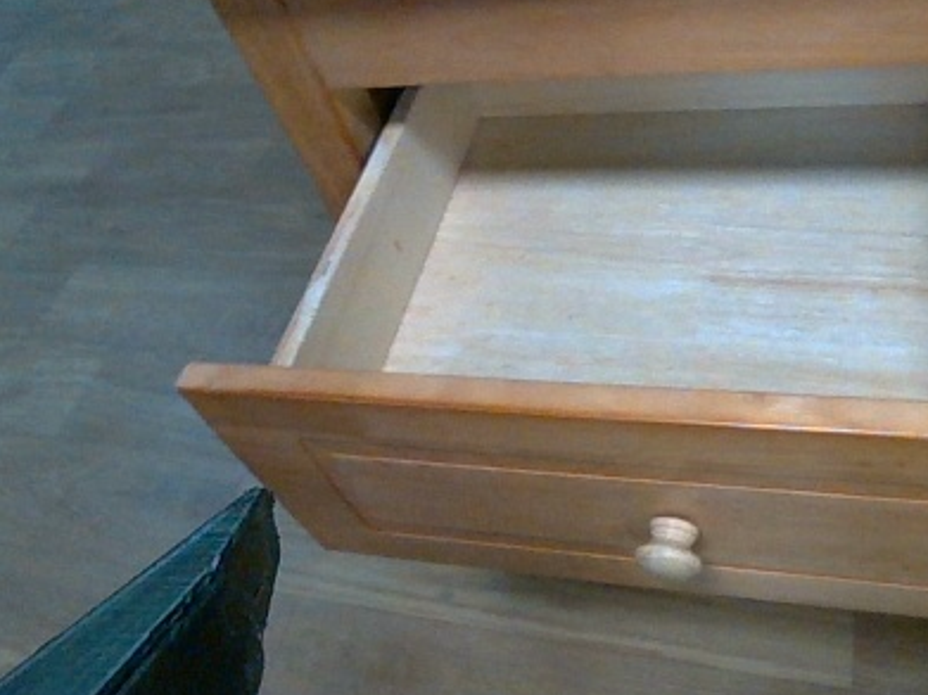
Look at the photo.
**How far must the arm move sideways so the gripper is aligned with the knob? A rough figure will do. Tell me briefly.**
Best guess: 28 millimeters right.

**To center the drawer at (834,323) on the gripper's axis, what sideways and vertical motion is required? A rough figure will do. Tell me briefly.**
You'd move 113 millimeters right and 156 millimeters down.

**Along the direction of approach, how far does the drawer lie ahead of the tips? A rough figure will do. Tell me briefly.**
295 millimeters.

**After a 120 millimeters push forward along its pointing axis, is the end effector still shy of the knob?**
Yes.

